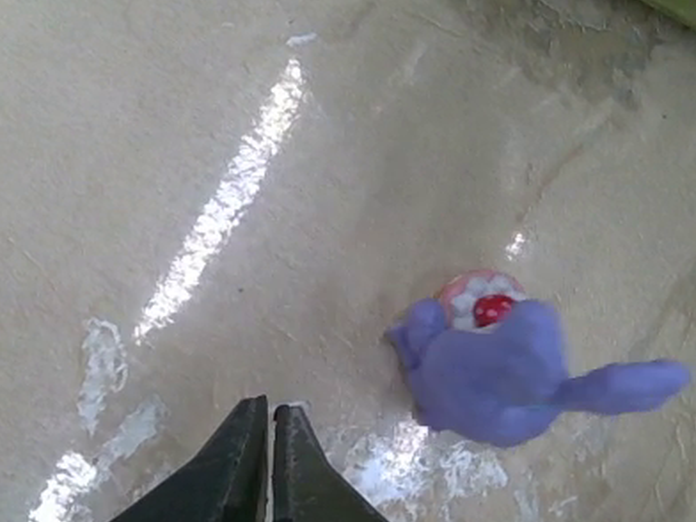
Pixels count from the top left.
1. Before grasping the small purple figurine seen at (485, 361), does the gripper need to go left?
Nope
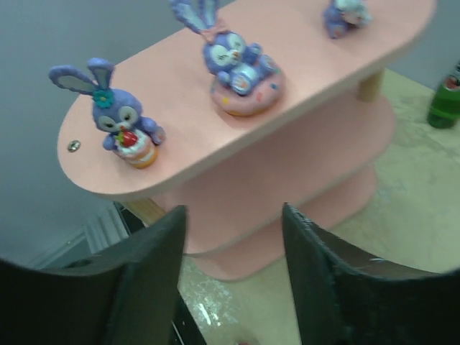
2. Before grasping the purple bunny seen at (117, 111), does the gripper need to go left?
Yep
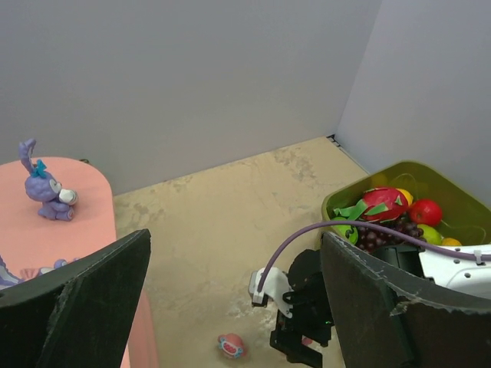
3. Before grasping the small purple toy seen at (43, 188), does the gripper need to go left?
Yep
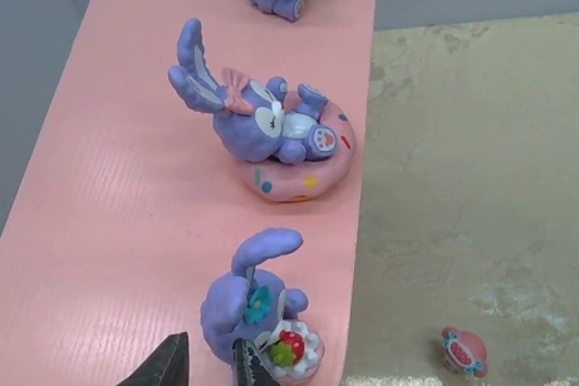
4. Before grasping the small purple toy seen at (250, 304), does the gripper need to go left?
Nope
